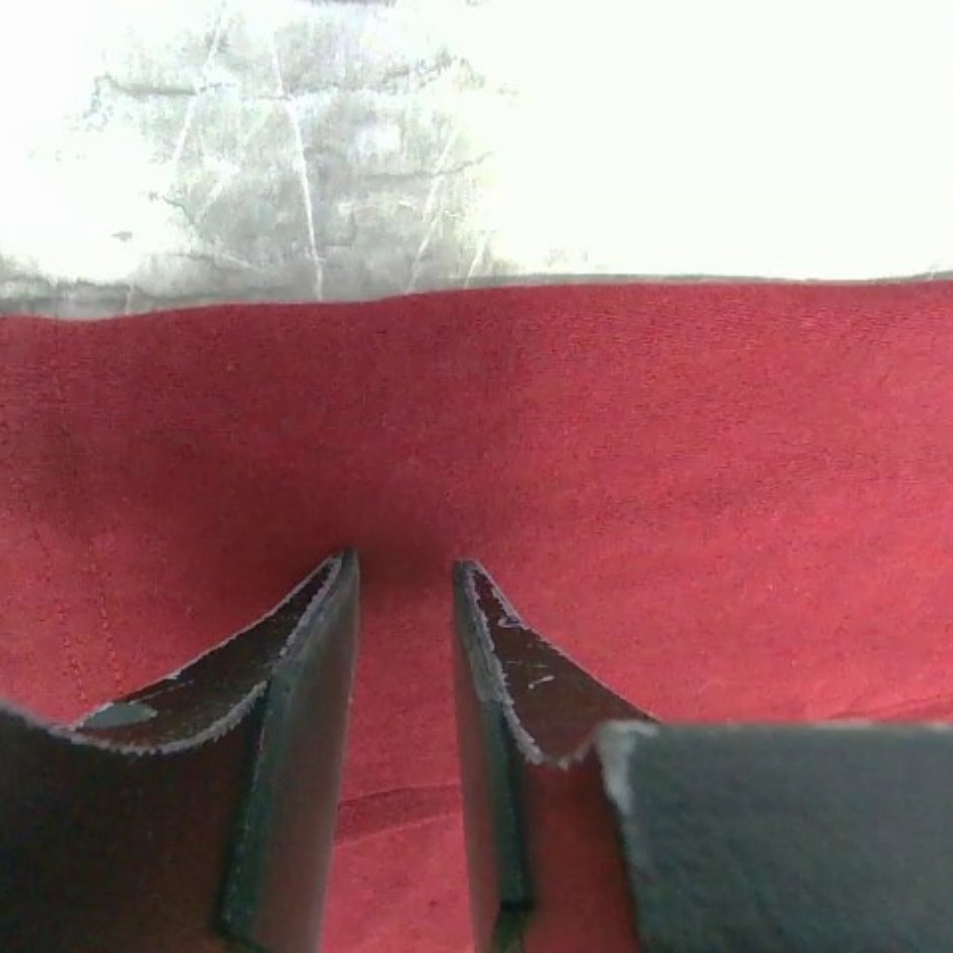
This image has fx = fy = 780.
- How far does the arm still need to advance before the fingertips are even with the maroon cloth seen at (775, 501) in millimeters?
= 21
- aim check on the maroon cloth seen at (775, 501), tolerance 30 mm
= No.
